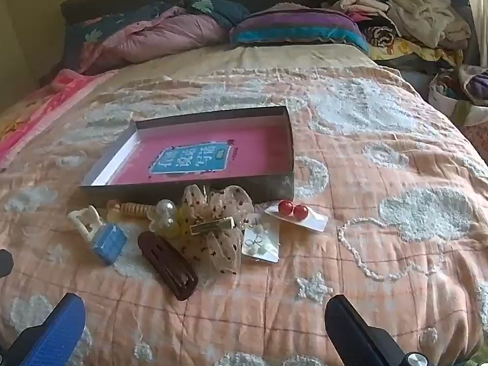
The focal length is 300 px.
Tell me the width of the brown clip at column 169, row 263 in the real world.
A: 32 mm B: 70 mm
A
what is distance of the brown clip at column 169, row 263 to the camera
A: 199 mm B: 127 mm C: 310 mm
C
